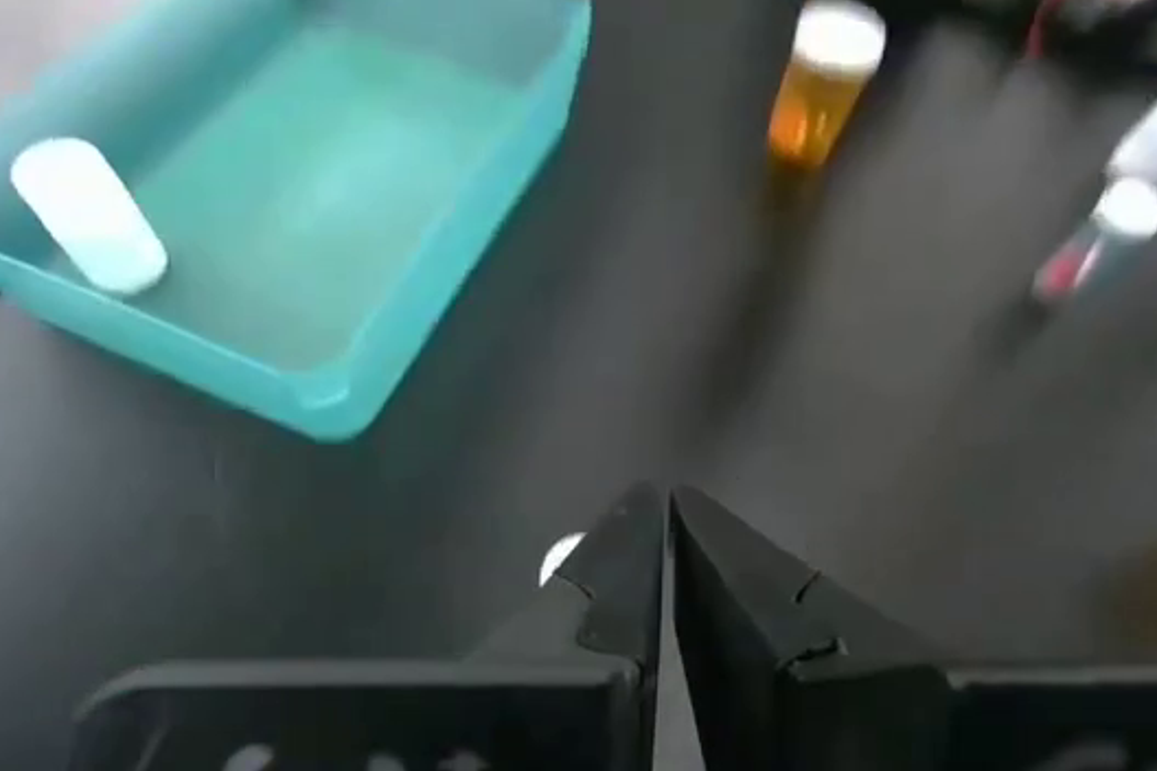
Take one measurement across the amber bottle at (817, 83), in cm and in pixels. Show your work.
Physical size ~ 4.0 cm
Edges: (786, 74), (859, 95)
Apparent size = sqrt((859 - 786)**2 + (95 - 74)**2) = 76 px
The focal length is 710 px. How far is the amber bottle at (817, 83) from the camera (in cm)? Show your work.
Distance from the camera = focal length * physical size / apparent size = 710 * 4.0 / 76 = 37.4 cm
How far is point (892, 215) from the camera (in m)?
0.390
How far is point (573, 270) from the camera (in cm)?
34.9
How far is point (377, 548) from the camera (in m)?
0.274
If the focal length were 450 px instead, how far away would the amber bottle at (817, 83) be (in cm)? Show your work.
Distance from the camera = focal length * physical size / apparent size = 450 * 4.0 / 76 = 23.7 cm
